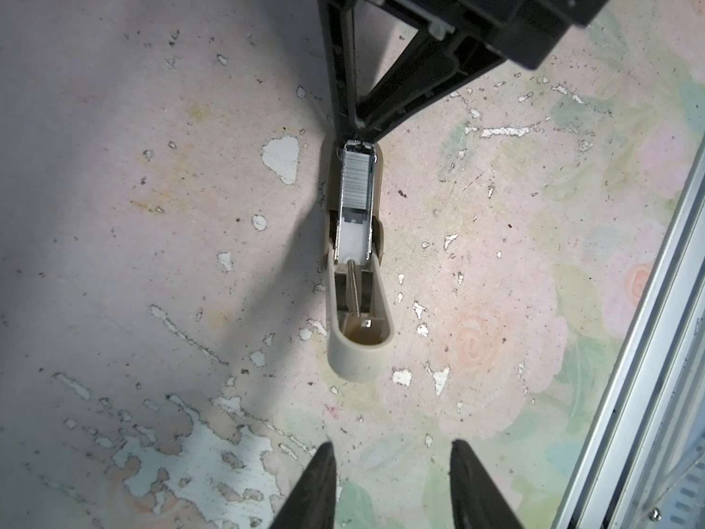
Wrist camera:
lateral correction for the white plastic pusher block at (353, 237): left
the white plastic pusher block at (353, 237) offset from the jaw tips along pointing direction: 8.4 cm
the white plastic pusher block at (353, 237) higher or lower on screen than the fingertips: higher
